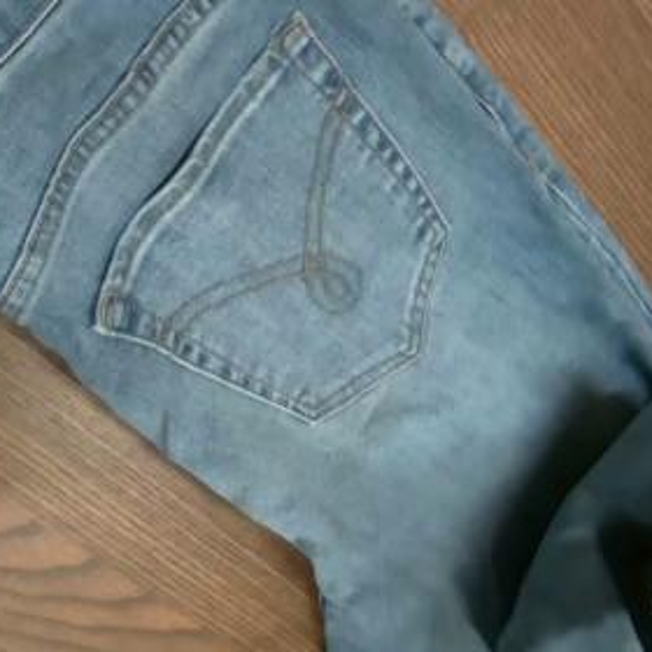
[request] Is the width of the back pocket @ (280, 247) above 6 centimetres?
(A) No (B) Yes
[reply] B
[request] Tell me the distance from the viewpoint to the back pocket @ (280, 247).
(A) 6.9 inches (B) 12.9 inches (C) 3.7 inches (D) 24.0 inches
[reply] B
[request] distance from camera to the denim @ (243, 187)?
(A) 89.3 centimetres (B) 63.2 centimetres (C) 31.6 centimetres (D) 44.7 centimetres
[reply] C
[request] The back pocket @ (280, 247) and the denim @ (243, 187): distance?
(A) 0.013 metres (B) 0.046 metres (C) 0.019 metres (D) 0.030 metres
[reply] D
